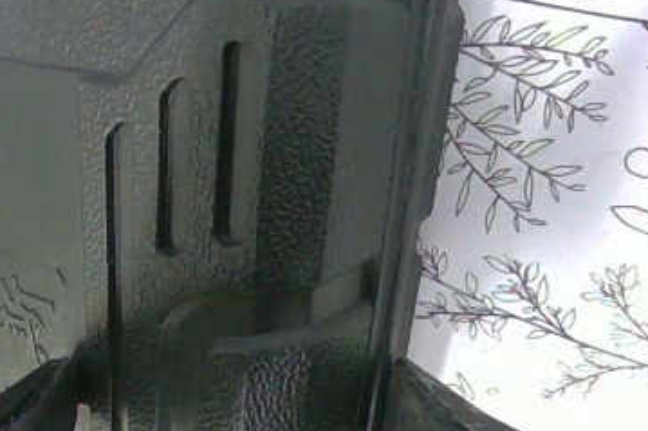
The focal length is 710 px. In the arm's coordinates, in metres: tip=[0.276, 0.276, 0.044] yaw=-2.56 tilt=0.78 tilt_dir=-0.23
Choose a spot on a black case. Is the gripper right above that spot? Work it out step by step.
Black case: at (141, 78)
Going straight down, the gripper lands at: (230, 373)
Offset right in the picture ≈ -0.001 m
Offset up in the picture ≈ 0.060 m
Picture right, in the arm's axes = (cos(yaw), sin(yaw)) = (cos(-2.56), sin(-2.56)) = (-0.836, -0.549)
Picture up, in the arm's axes = (-sin(yaw), cos(yaw)) = (0.549, -0.836)
Move = offset right · picture right + offset up · picture up = -0.001 · (-0.836, -0.549) + 0.060 · (0.549, -0.836) = (0.034, -0.050) m
Target = tip + move = (0.276, 0.276) + (0.034, -0.050) = (0.310, 0.226) m
Length of the move = √(0.034² + (-0.050)²) = 0.060 m
Lined up (within 0.02 m)? 0.060 ≥ 0.02, so no
